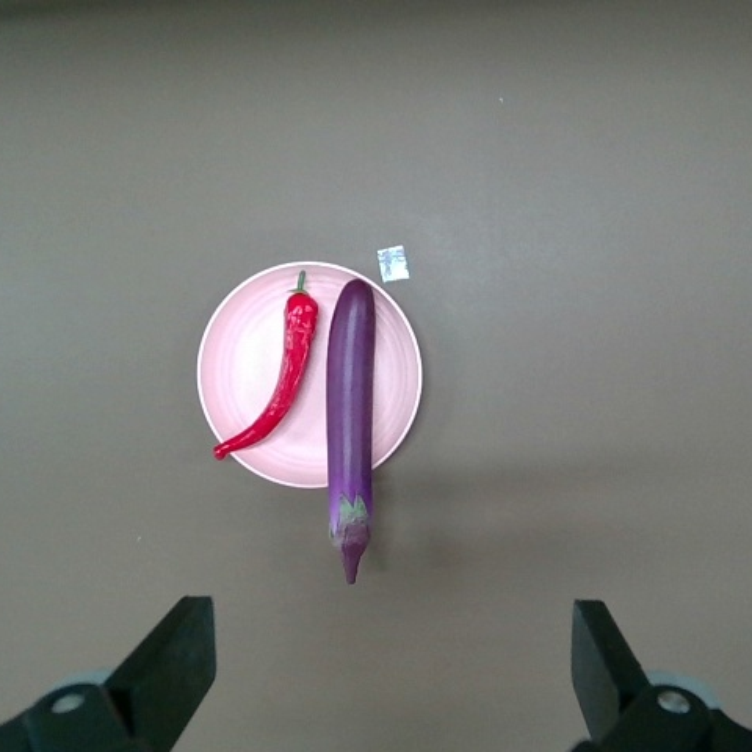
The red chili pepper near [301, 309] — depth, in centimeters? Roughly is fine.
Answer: I'd say 52 cm.
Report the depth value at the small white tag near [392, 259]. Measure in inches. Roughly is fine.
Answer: That's 22 in.
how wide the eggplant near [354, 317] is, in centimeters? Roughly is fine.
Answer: I'd say 4 cm.
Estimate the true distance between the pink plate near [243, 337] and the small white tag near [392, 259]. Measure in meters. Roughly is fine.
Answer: ~0.15 m
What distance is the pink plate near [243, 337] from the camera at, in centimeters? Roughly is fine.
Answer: 55 cm from the camera.
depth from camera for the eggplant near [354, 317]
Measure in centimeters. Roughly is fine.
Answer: 51 cm.
